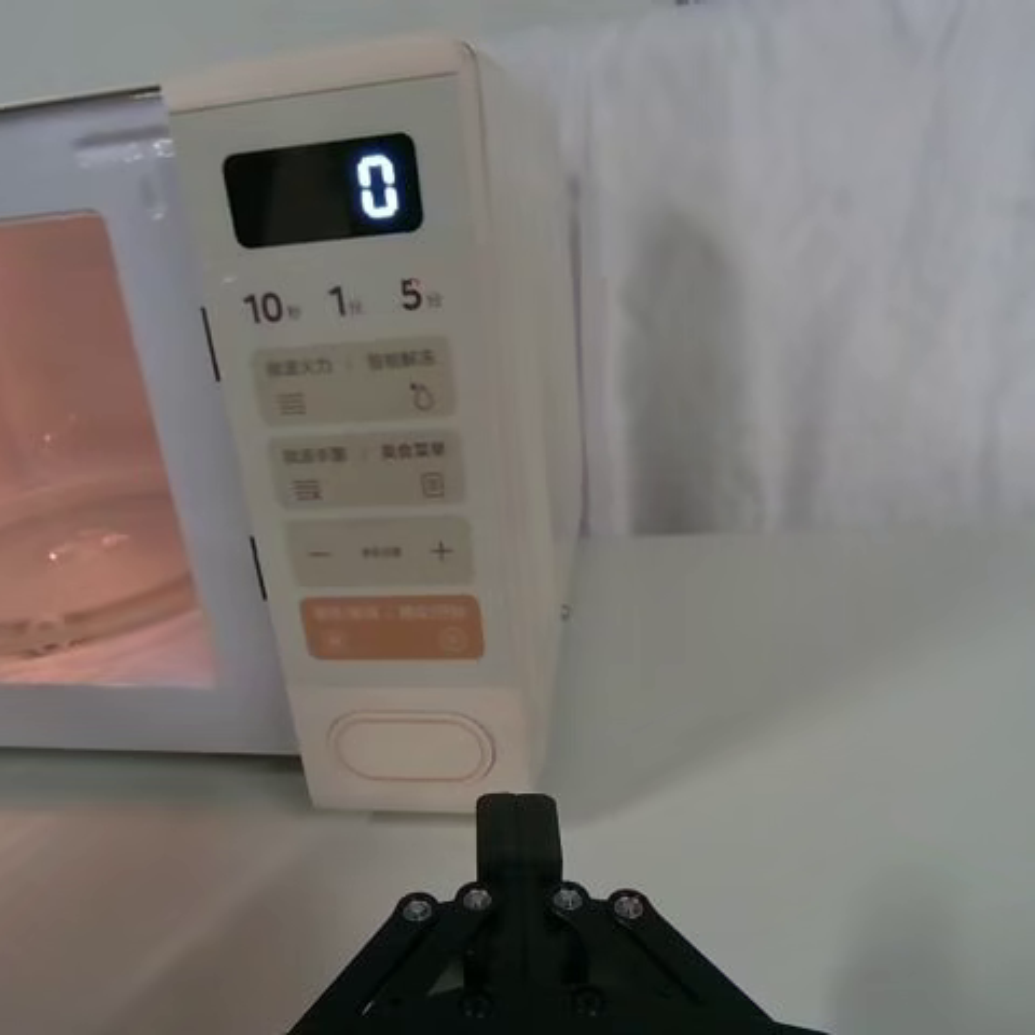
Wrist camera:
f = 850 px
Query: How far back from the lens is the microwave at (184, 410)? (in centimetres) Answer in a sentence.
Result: The camera sees the microwave at (184, 410) at a depth of 25.5 centimetres.
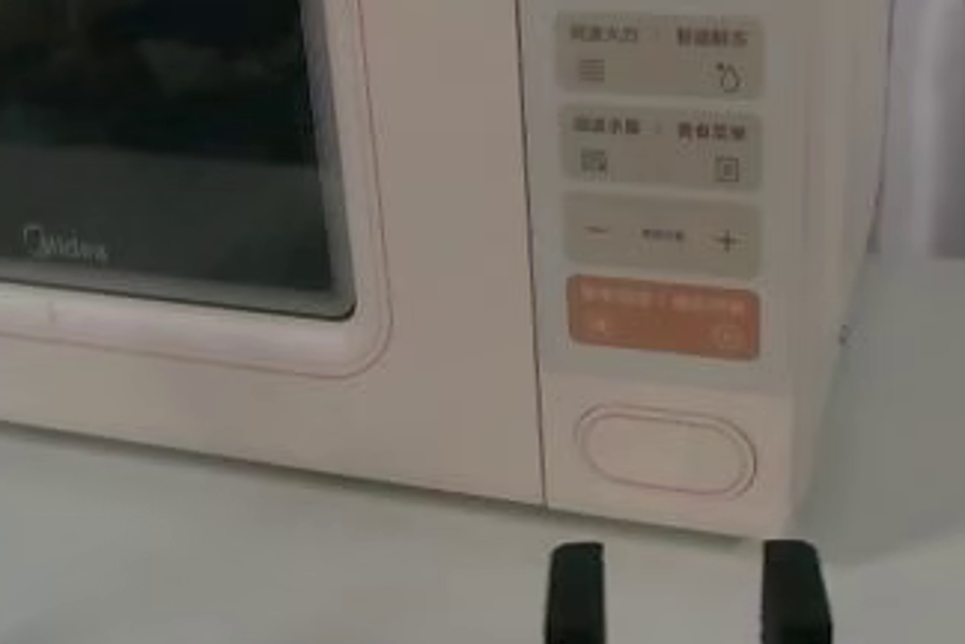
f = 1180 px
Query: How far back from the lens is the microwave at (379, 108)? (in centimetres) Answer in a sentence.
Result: The camera sees the microwave at (379, 108) at a depth of 35.3 centimetres.
